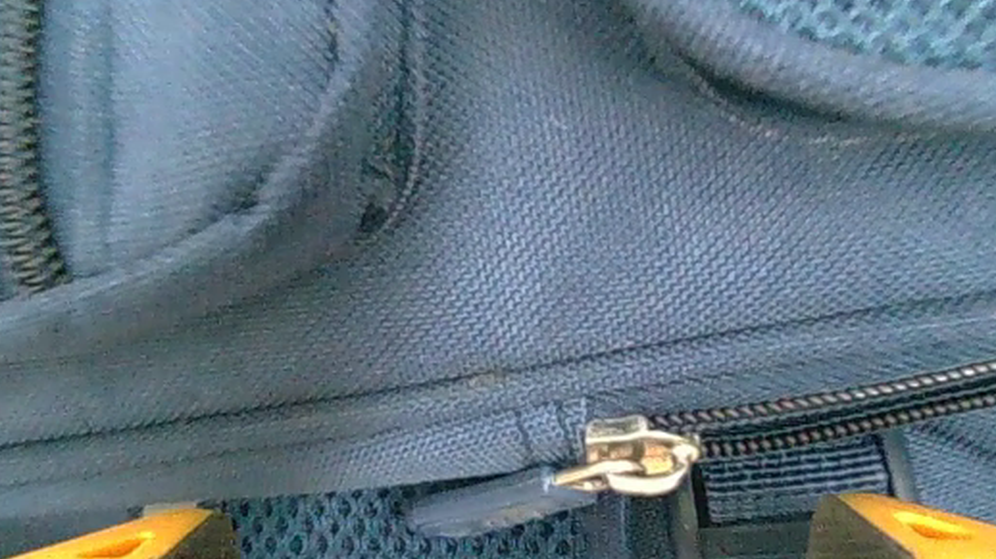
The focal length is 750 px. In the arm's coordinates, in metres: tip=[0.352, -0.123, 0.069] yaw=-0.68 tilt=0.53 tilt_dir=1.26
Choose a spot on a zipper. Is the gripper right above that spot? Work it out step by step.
Zipper: at (639, 456)
Spot straight below the gripper: (518, 527)
Gap right in the image ≈ 0.015 m
Gap up in the image ≈ 0.011 m
Image right, in the arm's axes = (cos(yaw), sin(yaw)) = (cos(-0.68), sin(-0.68)) = (0.778, -0.629)
Image up, in the arm's axes = (-sin(yaw), cos(yaw)) = (0.629, 0.778)
Move = gap right * image right + gap up * image up = 0.015 * (0.778, -0.629) + 0.011 * (0.629, 0.778) = (0.019, -0.001) m
New position = tip + move = (0.352, -0.123) + (0.019, -0.001) = (0.371, -0.124) m
Distance to move = sqrt(0.019^2 + (-0.001)^2) = 0.019 m
Lined up (within 0.02 m)? 0.019 < 0.02, so yes
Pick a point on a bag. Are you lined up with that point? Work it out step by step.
Bag: at (702, 118)
Spot straight below the gripper: (518, 527)
Gap right in the image ≈ 0.022 m
Gap up in the image ≈ 0.047 m
Image right, in the arm's axes = (cos(yaw), sin(yaw)) = (cos(-0.68), sin(-0.68)) = (0.778, -0.629)
Image up, in the arm's axes = (-sin(yaw), cos(yaw)) = (0.629, 0.778)
Move = gap right * image right + gap up * image up = 0.022 * (0.778, -0.629) + 0.047 * (0.629, 0.778) = (0.047, 0.023) m
New position = tip + move = (0.352, -0.123) + (0.047, 0.023) = (0.399, -0.100) m
Distance to move = sqrt(0.047^2 + 0.023^2) = 0.052 m
Lined up (within 0.02 m)? 0.052 >= 0.02, so no
